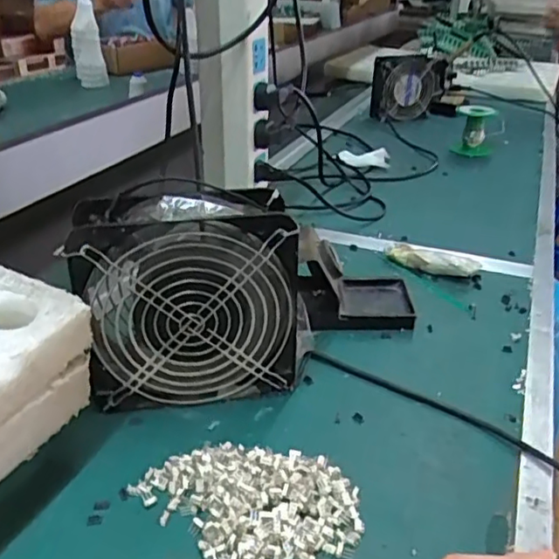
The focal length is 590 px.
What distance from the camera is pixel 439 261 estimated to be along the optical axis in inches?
24.23

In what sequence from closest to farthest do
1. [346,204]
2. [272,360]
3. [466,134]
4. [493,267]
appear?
[272,360] < [493,267] < [346,204] < [466,134]

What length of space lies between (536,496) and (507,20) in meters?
2.58

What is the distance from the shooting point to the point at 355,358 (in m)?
0.50

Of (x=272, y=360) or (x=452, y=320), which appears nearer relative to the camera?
(x=272, y=360)

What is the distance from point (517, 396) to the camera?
45.6 cm

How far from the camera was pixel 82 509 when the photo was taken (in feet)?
1.19

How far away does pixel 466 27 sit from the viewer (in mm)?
1980

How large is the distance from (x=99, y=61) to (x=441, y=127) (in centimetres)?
88.4

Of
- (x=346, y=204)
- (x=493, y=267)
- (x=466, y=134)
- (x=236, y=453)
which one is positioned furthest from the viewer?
(x=466, y=134)

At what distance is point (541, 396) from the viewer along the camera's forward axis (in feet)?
1.47

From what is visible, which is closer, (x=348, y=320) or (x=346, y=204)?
(x=348, y=320)

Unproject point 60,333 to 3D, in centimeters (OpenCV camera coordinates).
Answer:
(-12.2, 3.0, 33.2)

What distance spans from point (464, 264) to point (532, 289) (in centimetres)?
7.2

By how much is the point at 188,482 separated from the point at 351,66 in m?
1.42

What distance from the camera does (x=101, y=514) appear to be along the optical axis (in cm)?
36.0

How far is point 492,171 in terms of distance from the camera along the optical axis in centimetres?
95.2

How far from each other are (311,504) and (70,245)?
8.58 inches

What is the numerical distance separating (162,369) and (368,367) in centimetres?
16.9

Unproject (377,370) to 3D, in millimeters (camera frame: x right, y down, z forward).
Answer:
(80, 74, 484)

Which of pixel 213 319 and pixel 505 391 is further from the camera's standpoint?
pixel 505 391

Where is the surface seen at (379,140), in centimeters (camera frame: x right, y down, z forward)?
(17.8, -24.8, 105.9)

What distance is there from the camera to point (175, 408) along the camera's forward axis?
1.443 ft
